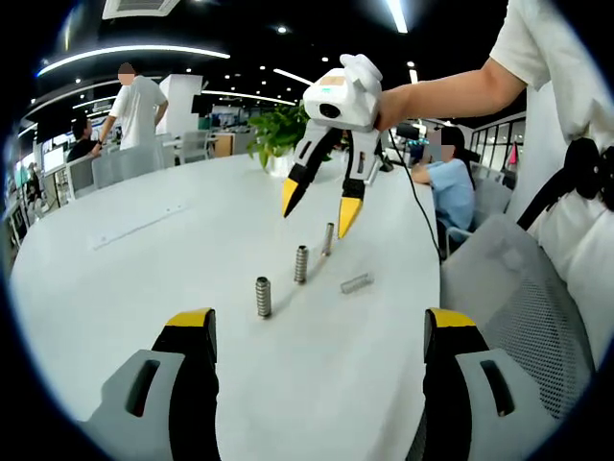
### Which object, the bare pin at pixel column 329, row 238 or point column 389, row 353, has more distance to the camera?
The bare pin at pixel column 329, row 238.

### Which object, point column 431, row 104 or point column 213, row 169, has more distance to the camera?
Point column 213, row 169.

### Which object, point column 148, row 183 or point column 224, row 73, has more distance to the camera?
Point column 224, row 73.

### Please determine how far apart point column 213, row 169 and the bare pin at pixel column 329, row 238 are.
74.7 centimetres.

